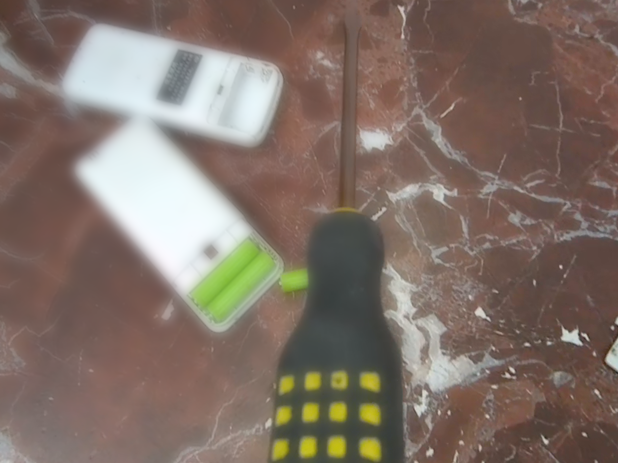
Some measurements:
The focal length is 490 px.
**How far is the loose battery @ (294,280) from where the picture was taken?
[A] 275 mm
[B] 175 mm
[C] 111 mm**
A

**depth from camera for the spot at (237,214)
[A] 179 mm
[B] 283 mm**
B

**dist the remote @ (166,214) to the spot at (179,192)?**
14 mm

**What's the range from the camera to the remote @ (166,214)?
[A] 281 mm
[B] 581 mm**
A

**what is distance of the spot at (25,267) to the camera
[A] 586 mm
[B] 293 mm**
B

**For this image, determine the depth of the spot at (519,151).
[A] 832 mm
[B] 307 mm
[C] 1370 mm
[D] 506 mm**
B

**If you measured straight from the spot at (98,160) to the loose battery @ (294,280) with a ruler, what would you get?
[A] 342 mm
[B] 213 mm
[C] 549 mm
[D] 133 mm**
D

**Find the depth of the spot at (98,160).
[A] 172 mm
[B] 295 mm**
B

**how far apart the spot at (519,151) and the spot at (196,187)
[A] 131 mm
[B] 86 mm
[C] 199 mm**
C

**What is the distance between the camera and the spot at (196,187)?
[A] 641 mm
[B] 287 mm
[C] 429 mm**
B

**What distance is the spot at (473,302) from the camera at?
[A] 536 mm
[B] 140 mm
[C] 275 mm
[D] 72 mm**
C

